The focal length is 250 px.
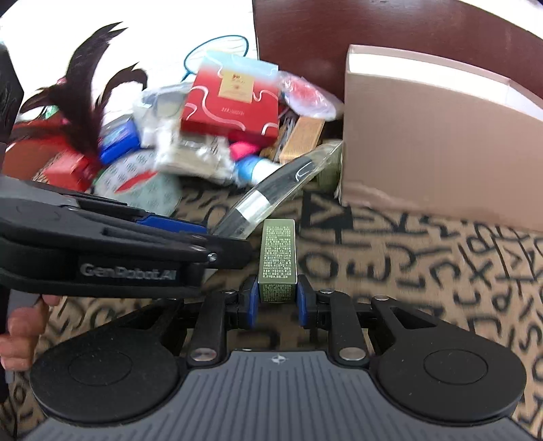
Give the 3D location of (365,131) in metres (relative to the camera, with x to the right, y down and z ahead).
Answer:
(0.063, -0.068, 0.168)

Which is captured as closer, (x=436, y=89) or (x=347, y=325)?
(x=347, y=325)

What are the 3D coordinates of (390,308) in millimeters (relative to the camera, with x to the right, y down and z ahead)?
(40, 30, 82)

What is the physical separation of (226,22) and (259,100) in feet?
0.765

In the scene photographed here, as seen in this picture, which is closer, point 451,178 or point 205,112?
point 451,178

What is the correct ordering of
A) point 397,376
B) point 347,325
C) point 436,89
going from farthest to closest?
1. point 436,89
2. point 347,325
3. point 397,376

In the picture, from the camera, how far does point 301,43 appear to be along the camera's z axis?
0.326 metres

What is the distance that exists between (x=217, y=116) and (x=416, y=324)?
23.7cm

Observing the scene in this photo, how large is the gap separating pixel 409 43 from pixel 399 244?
0.330 meters

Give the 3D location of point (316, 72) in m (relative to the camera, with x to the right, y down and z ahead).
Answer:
(0.062, -0.247, 0.354)

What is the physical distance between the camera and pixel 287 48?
33.7 cm

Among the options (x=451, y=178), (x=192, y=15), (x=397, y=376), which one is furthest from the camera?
(x=192, y=15)

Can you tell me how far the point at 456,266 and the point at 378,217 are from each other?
78mm

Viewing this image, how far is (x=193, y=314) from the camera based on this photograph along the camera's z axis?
0.287ft

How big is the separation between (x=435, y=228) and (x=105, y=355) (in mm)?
226

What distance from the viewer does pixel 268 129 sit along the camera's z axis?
24.6cm

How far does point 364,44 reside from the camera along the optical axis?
301mm

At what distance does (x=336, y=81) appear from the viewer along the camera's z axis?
0.355m

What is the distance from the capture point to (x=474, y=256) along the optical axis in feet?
0.517

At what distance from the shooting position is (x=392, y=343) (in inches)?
2.49

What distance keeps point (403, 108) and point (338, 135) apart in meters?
0.140

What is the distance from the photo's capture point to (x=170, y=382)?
4.5 centimetres

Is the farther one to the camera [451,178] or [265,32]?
[265,32]
